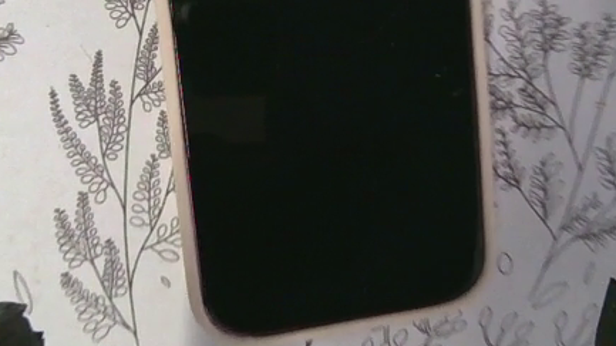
### If this photo were printed mirror-reversed across a two-page spread, which page would the beige case at (416, 313) be on, left or right?
left

### To look directly at the beige case at (416, 313), should a person facing the camera head-on turn left or right?
left

